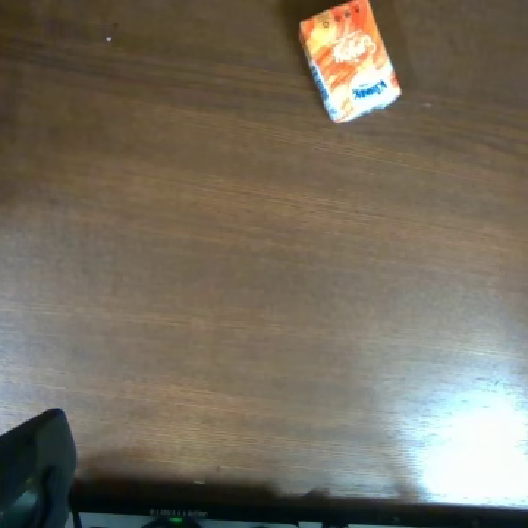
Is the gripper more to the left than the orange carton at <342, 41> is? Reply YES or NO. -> YES.
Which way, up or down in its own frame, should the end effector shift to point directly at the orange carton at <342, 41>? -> It's up in the gripper's frame.
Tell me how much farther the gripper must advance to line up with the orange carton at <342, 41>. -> 0.305 m in the pointing direction.
